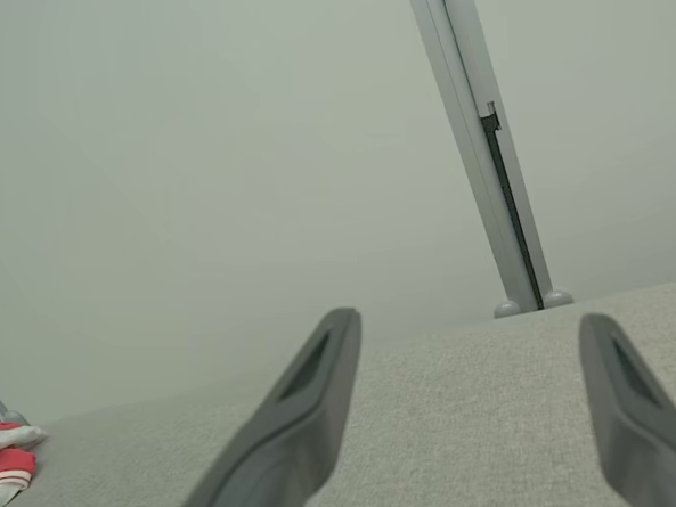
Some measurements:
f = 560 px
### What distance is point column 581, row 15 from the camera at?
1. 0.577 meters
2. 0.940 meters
1

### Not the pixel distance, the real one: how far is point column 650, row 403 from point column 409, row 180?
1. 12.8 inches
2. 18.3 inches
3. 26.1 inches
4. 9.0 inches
3

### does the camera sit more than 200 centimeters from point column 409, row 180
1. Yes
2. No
2

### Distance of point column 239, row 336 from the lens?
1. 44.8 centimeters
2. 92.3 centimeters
2

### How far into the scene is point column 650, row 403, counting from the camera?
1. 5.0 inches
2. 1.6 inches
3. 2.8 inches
3

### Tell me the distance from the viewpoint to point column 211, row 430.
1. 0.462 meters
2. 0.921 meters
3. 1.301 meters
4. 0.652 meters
1

